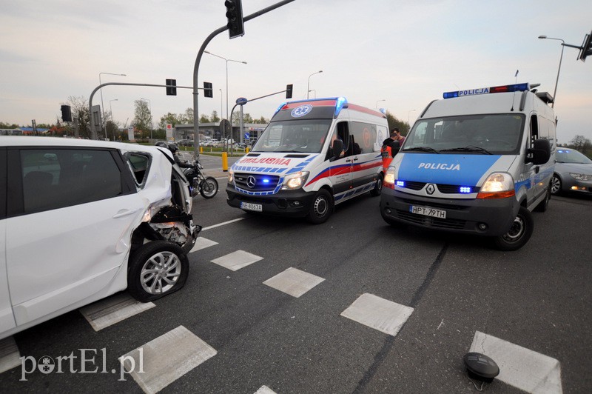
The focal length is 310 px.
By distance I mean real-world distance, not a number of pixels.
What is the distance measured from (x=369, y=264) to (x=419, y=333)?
1543 mm

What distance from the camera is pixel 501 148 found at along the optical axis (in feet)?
15.3

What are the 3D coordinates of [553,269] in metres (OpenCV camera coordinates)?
(3.46, 0.97, 4.16)

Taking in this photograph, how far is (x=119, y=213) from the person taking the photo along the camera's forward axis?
288cm

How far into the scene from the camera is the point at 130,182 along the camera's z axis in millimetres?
3121

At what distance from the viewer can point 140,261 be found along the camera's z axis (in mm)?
3107

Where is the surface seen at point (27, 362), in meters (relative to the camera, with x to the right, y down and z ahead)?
(-2.09, 1.29, 2.40)

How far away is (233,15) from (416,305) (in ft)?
31.4

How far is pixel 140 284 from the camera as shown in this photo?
315 centimetres

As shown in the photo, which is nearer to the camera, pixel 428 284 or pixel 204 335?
pixel 204 335

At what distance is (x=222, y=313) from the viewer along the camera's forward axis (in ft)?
10.2

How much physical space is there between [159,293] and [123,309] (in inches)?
14.2

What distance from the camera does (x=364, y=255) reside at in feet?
15.2

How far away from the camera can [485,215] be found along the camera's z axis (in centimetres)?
418

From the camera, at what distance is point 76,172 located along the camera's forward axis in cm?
272

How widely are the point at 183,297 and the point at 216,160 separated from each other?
24786 mm

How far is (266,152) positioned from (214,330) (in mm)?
4323

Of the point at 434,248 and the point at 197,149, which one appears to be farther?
the point at 197,149

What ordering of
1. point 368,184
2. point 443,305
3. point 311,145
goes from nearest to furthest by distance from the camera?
point 443,305, point 311,145, point 368,184

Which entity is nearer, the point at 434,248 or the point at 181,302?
the point at 181,302

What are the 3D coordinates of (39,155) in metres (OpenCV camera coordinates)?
(-2.09, -0.34, 2.52)

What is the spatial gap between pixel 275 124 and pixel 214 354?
545 cm

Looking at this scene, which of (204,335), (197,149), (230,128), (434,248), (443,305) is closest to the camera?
(204,335)
